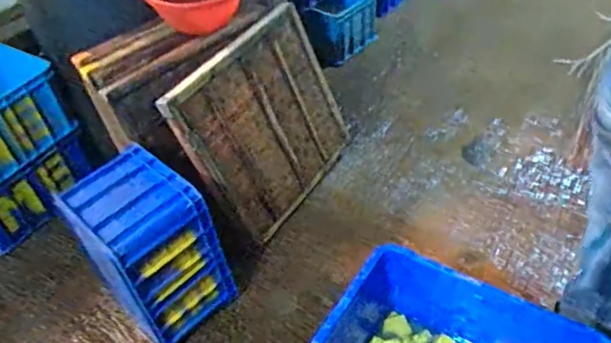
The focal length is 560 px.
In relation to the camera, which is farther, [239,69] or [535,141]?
[535,141]

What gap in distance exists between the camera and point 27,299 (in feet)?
6.059

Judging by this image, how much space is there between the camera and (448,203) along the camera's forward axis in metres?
1.965

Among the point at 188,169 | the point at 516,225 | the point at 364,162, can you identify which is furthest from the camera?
the point at 364,162

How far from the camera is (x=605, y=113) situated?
924 mm

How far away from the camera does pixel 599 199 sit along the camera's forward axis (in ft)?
3.286

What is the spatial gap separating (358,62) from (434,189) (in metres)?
0.800

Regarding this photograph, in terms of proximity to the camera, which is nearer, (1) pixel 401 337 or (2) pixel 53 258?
(1) pixel 401 337

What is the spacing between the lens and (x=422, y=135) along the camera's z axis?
2242mm

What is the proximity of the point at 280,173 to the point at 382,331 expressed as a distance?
27.81 inches

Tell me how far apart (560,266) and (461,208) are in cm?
37.0

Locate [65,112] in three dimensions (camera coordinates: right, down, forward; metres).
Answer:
(-0.864, -0.214, 2.050)

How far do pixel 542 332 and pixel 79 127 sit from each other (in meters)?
1.686

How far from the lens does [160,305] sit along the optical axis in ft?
4.984

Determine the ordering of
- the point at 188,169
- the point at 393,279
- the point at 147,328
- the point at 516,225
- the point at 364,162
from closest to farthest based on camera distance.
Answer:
the point at 393,279 → the point at 147,328 → the point at 188,169 → the point at 516,225 → the point at 364,162

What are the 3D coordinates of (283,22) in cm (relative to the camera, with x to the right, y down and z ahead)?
(-7.2, -49.2, 184.3)

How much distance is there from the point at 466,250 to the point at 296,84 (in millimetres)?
787

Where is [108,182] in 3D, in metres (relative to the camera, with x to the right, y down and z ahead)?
(-0.522, 0.028, 1.514)

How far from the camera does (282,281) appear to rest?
178.8 cm

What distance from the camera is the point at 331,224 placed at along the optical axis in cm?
188.6

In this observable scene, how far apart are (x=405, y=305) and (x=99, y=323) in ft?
3.024

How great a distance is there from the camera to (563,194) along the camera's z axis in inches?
76.26

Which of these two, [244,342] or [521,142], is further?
[521,142]
